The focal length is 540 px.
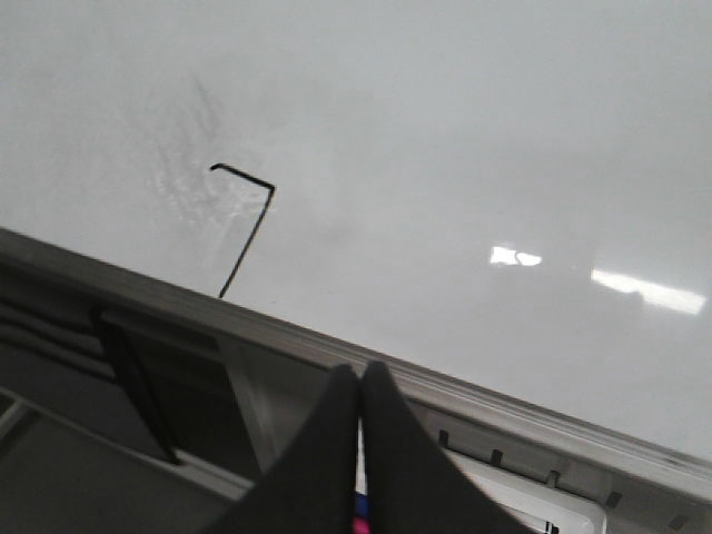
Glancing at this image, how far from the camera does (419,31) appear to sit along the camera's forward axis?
0.952 feet

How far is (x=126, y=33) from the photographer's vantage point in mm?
354

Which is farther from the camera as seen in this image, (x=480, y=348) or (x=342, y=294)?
(x=342, y=294)

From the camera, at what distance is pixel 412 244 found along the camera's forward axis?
29.8cm

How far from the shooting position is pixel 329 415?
0.089 metres

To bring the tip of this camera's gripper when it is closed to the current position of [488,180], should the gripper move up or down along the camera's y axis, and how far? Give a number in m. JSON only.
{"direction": "up", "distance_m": 0.070}

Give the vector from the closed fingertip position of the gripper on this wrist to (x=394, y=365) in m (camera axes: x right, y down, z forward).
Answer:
(0.018, 0.029, 0.186)

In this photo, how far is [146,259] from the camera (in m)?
0.359

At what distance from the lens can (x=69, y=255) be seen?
1.244 feet

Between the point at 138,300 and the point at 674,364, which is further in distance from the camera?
the point at 138,300

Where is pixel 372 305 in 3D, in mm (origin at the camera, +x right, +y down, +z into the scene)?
(7, 28, 307)

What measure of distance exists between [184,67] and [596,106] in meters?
0.241

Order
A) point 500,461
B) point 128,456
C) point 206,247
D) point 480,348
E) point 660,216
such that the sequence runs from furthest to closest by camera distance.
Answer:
point 128,456
point 500,461
point 206,247
point 480,348
point 660,216

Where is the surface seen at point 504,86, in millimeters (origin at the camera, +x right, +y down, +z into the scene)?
(73, -86, 277)

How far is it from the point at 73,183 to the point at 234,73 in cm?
14.1

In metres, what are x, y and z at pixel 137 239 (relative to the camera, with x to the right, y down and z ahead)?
(-0.147, -0.010, 0.361)

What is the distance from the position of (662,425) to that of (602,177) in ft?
0.396

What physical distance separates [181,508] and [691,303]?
1097 millimetres

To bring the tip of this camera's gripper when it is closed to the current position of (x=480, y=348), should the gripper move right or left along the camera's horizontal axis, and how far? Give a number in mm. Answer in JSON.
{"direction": "right", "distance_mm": 62}

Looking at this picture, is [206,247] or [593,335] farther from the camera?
[206,247]

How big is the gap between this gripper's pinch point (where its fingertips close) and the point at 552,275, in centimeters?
18.4

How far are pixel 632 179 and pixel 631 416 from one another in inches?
4.46

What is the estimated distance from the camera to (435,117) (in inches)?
11.41

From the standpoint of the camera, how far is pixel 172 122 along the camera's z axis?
0.347 meters

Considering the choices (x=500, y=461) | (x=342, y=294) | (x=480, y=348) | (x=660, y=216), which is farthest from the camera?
(x=500, y=461)

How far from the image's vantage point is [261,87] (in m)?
0.324

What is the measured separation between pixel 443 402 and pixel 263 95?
204 millimetres
